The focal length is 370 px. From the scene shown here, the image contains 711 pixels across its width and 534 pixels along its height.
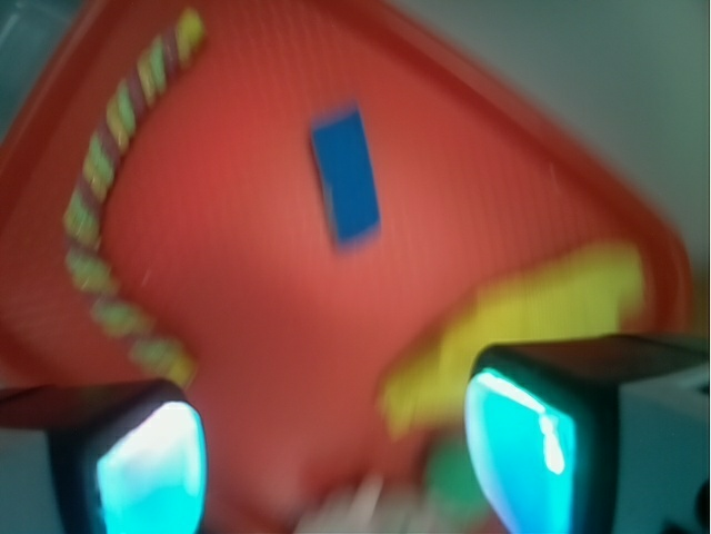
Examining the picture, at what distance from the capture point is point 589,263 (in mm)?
219

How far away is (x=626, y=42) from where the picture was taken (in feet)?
0.699

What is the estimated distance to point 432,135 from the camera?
8.37 inches

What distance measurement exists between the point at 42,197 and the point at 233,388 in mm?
161

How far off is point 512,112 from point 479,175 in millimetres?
43

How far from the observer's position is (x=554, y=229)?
21.8 cm

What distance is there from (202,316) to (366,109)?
0.503ft

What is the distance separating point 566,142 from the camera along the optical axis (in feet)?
0.702

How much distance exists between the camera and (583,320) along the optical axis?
0.716 ft

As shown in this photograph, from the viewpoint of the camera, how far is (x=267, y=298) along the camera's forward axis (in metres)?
0.214

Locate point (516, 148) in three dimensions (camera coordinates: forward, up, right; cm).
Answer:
(21.4, 7.4, 10.7)

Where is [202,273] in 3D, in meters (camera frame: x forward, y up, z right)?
(0.212, 0.000, -0.078)

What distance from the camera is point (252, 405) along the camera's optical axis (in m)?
0.217

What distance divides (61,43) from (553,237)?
0.321 meters

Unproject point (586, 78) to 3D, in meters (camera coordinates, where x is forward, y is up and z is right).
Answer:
(0.213, 0.121, 0.154)

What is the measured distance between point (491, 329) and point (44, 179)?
0.281 m

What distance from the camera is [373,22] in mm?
207

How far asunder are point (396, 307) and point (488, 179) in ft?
0.307
